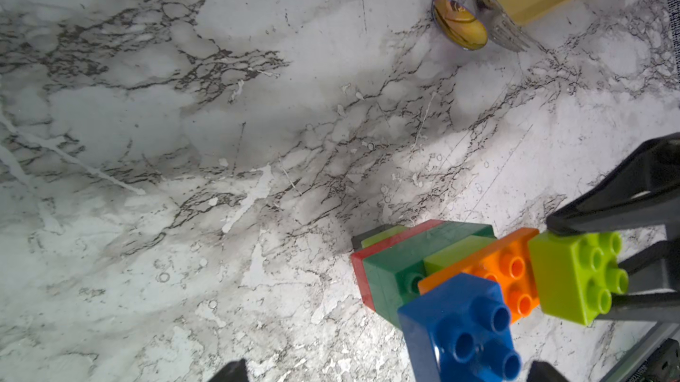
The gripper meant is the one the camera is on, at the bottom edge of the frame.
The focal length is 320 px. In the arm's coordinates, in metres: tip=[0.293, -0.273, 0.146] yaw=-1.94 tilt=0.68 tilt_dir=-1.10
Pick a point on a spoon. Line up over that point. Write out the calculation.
Spoon: pixel (465, 31)
Spot straight below the gripper: (287, 282)
Offset right in the picture ≈ 0.135 m
Offset up in the picture ≈ 0.179 m
Picture right, in the arm's axes = (cos(yaw), sin(yaw)) = (cos(-1.94), sin(-1.94)) = (-0.361, -0.933)
Picture up, in the arm's axes = (-sin(yaw), cos(yaw)) = (0.933, -0.361)
Move = offset right × picture right + offset up × picture up = 0.135 × (-0.361, -0.933) + 0.179 × (0.933, -0.361) = (0.118, -0.191) m
New position = tip + move = (0.293, -0.273) + (0.118, -0.191) = (0.411, -0.464) m
Length of the move = √(0.118² + (-0.191)²) = 0.225 m
Already lined up (within 0.02 m)? 0.225 ≥ 0.02, so no
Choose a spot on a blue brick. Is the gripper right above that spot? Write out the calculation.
Blue brick: pixel (456, 320)
Spot straight below the gripper: (287, 282)
Offset right in the picture ≈ 0.017 m
Offset up in the picture ≈ 0.017 m, after correcting for the viewing angle (in raw pixels, the point is below the landing spot)
Picture right, in the arm's axes = (cos(yaw), sin(yaw)) = (cos(-1.94), sin(-1.94)) = (-0.361, -0.933)
Picture up, in the arm's axes = (-sin(yaw), cos(yaw)) = (0.933, -0.361)
Move = offset right × picture right + offset up × picture up = 0.017 × (-0.361, -0.933) + 0.017 × (0.933, -0.361) = (0.010, -0.022) m
New position = tip + move = (0.293, -0.273) + (0.010, -0.022) = (0.303, -0.295) m
Length of the move = √(0.010² + (-0.022)²) = 0.024 m
Lined up (within 0.02 m)? 0.024 ≥ 0.02, so no
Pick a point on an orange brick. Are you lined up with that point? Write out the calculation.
Orange brick: pixel (501, 263)
Spot straight below the gripper: (287, 282)
Offset right in the picture ≈ 0.056 m
Offset up in the picture ≈ 0.026 m
Picture right, in the arm's axes = (cos(yaw), sin(yaw)) = (cos(-1.94), sin(-1.94)) = (-0.361, -0.933)
Picture up, in the arm's axes = (-sin(yaw), cos(yaw)) = (0.933, -0.361)
Move = offset right × picture right + offset up × picture up = 0.056 × (-0.361, -0.933) + 0.026 × (0.933, -0.361) = (0.004, -0.062) m
New position = tip + move = (0.293, -0.273) + (0.004, -0.062) = (0.297, -0.335) m
Length of the move = √(0.004² + (-0.062)²) = 0.062 m
Lined up (within 0.02 m)? 0.062 ≥ 0.02, so no
